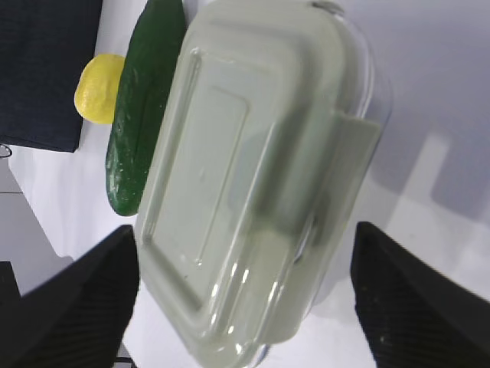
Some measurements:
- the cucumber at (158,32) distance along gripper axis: 7 inches
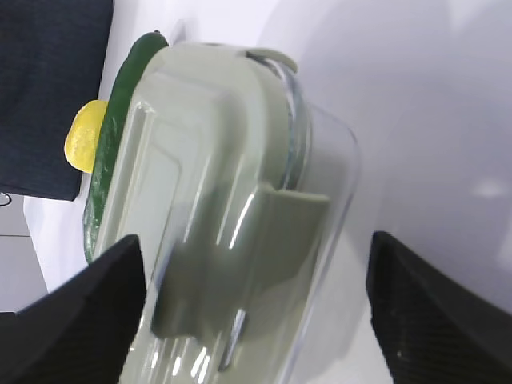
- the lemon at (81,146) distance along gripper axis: 8 inches
